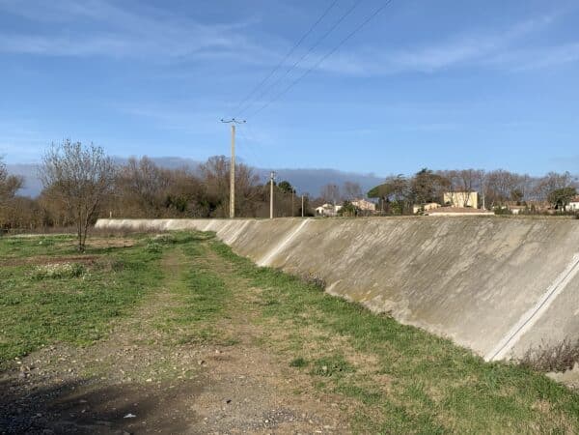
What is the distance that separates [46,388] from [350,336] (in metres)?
4.07

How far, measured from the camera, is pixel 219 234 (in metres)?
39.0

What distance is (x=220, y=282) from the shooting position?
1416cm

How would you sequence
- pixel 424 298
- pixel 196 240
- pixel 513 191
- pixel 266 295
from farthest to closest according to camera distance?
pixel 513 191, pixel 196 240, pixel 266 295, pixel 424 298

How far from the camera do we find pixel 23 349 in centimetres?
678

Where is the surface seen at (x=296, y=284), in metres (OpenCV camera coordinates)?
(0.18, 1.63, 12.48)

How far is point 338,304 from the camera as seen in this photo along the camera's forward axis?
31.8ft

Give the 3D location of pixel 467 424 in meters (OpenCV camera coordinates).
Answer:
(1.55, 1.80, 4.45)

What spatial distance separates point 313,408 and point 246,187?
7461 centimetres

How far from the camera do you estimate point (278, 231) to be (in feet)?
72.0

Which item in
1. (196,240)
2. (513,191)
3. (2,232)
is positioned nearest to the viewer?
(196,240)

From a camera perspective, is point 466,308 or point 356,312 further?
point 356,312

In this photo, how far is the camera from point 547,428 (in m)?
4.26

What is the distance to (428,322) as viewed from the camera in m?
7.49

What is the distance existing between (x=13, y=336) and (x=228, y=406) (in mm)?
4224

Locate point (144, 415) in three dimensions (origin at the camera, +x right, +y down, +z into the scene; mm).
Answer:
(-1337, 1816, 4719)

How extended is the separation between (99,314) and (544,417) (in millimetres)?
7383

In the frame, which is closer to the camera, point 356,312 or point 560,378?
point 560,378

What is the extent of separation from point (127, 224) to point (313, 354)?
5291cm

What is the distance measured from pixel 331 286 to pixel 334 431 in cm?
698

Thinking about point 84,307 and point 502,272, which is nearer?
point 502,272

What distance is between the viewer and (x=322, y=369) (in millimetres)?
6125

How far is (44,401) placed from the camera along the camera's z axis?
5.06 meters
